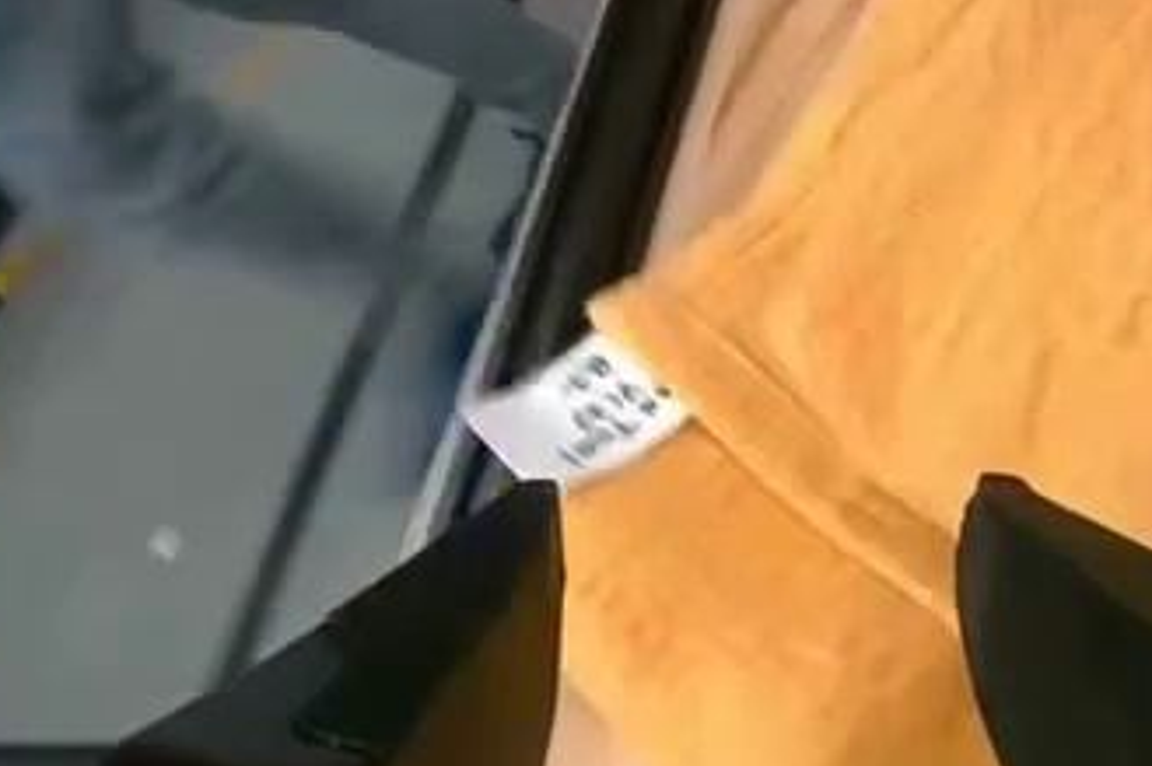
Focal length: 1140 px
How far back from the lens is the white label in inches? Format: JSON
Answer:
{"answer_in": 8.8}
how long is the white label actually, not in the image
I need it in inches. Format: JSON
Answer:
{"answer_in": 1.4}
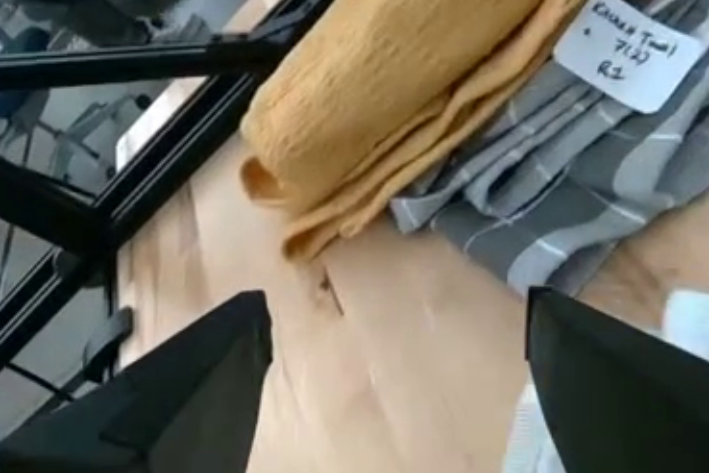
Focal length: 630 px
How far back from the lens is the yellow towel at (460,2) in inches? Format: JSON
Answer:
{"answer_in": 10.9}
how long is the paper label actually, not in the image
I need it in inches. Format: JSON
Answer:
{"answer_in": 2.1}
